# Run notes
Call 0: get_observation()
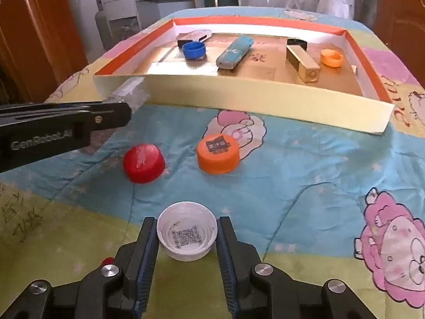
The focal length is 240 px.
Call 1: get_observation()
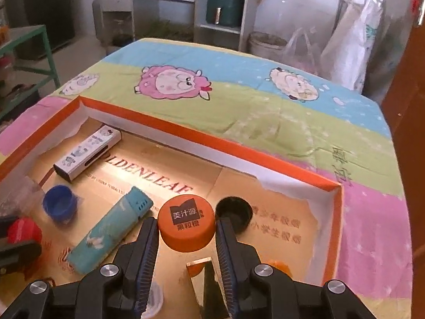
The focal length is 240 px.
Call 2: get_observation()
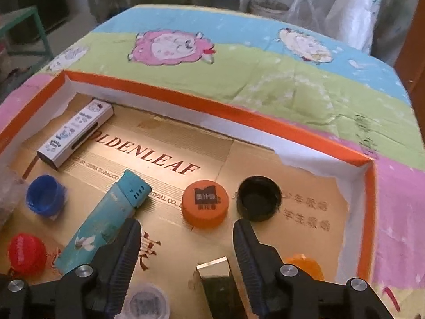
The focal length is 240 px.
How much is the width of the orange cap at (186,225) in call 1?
2.9cm
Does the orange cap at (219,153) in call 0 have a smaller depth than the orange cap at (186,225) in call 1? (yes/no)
no
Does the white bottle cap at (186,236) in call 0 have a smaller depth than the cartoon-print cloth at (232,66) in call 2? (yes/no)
yes
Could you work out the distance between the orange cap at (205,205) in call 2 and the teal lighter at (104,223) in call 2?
6.4cm
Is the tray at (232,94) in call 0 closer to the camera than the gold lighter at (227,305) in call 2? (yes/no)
no
